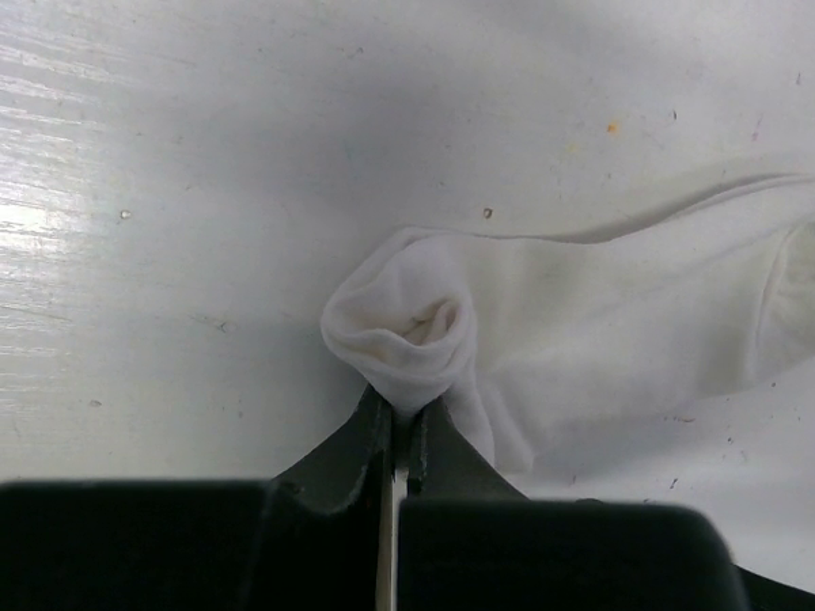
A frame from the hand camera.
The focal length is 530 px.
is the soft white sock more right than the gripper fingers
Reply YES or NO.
YES.
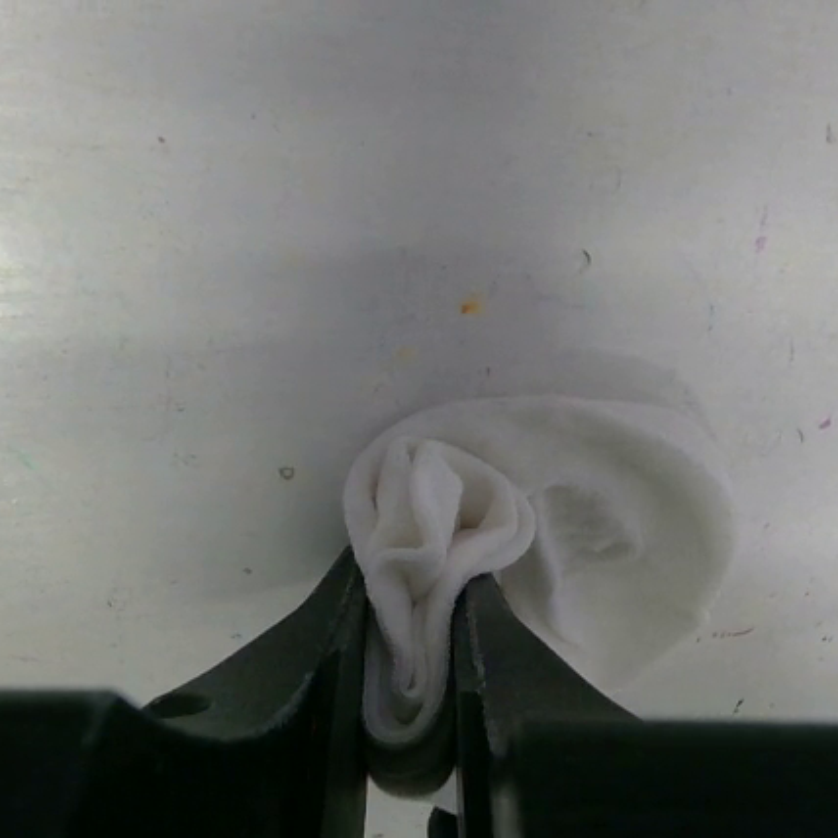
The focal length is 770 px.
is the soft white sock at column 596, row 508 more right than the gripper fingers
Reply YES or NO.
YES.
